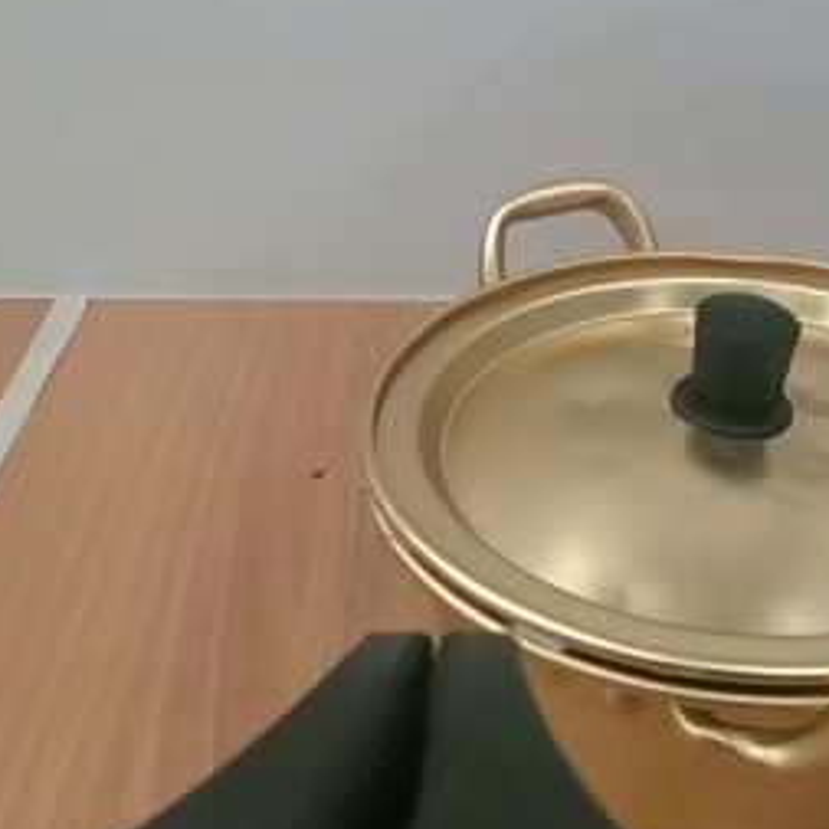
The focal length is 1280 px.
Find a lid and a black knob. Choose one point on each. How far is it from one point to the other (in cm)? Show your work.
Lid: at (689, 463), depth ≈ 27.2 cm
Black knob: at (732, 398), depth ≈ 27.9 cm
Gap in the image plane ≈ 1.7 cm
Depth gap = 27.9 − 27.2 = 0.7 cm
Straight-line distance = √(gap in the image plane² + depth gap²) = √(1.7² + 0.7²) = 1.8 cm
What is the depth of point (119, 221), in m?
0.47
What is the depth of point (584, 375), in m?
0.31
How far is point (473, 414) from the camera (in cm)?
30.1
